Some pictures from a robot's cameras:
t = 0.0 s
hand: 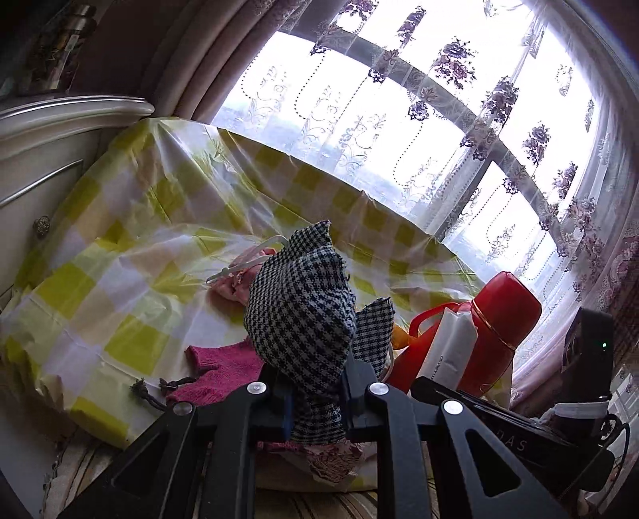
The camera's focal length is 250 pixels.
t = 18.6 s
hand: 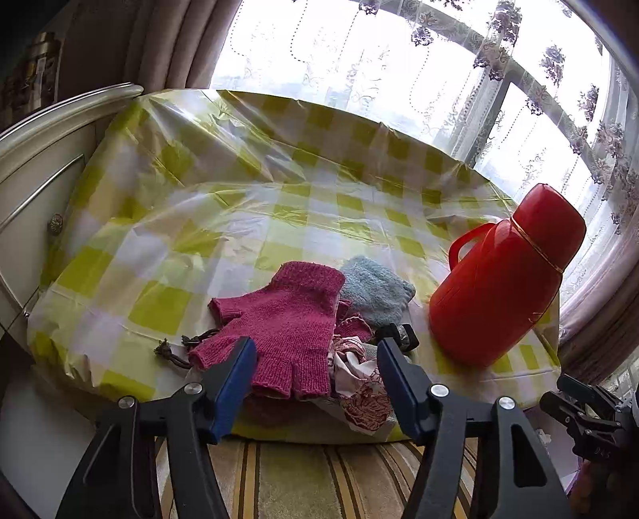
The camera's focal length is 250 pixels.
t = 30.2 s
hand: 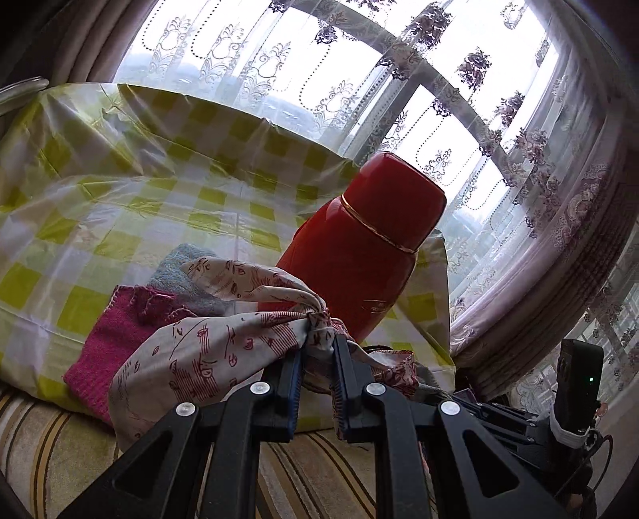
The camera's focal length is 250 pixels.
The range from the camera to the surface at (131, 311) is 190 mm.
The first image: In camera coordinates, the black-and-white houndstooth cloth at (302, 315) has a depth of 86 mm.
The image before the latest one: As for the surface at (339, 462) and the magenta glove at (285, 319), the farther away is the magenta glove at (285, 319).
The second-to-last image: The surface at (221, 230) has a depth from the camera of 315 mm.
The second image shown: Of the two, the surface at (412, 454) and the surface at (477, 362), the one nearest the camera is the surface at (412, 454).
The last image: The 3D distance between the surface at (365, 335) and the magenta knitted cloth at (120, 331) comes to 244 mm.
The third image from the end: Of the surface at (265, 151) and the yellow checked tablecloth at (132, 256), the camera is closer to the yellow checked tablecloth at (132, 256).
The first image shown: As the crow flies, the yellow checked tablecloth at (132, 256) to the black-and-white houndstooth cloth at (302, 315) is 258 mm.
